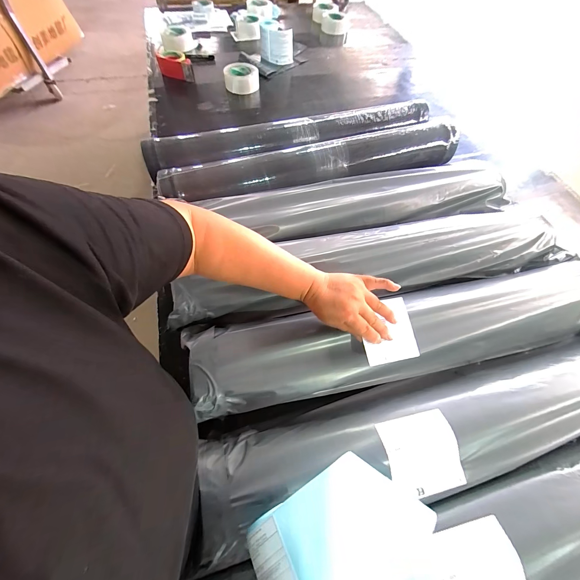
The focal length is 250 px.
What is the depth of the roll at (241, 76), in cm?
93.7
